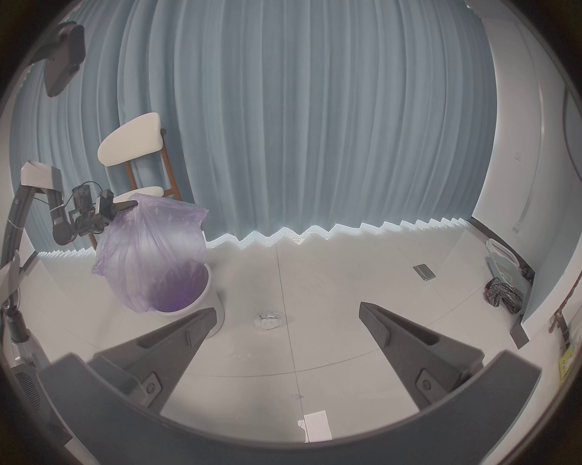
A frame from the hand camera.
The distance from the camera to the spot at (232, 319) is 56.0 cm.
The spot at (422, 157) sits deeper in the scene than the spot at (300, 350), by 27.8 cm.
Straight-line distance, the spot at (232, 319) to the spot at (420, 233): 139.7 cm.
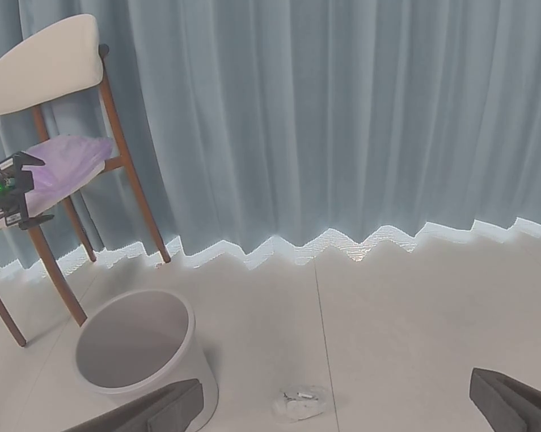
The distance from the camera to the spot at (412, 416) is 46.4 cm.
The spot at (283, 252) sits deeper in the scene than the spot at (427, 272), by 18.8 cm.
Straight-line distance, the spot at (412, 416) to the spot at (173, 227): 93.4 cm.
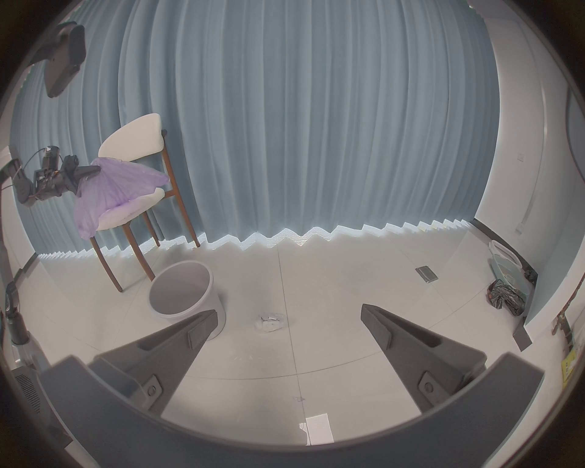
The distance from the camera to the spot at (210, 302) is 43.2 cm.
The spot at (328, 261) sits deeper in the scene than the spot at (298, 116), by 22.7 cm.
Straight-line distance, the spot at (198, 253) to the spot at (251, 96): 88.9 cm.
